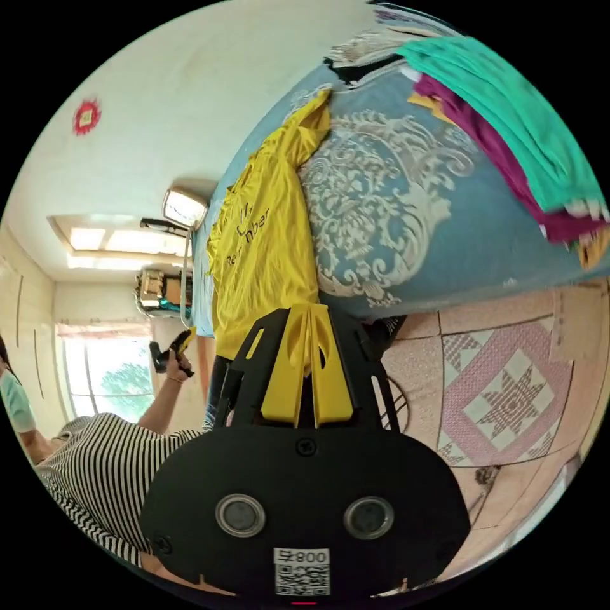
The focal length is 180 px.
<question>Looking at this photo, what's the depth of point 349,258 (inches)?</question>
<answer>12 inches.</answer>
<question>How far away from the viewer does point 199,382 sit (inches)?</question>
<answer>138 inches.</answer>
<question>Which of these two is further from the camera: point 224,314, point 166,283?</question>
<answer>Point 166,283.</answer>
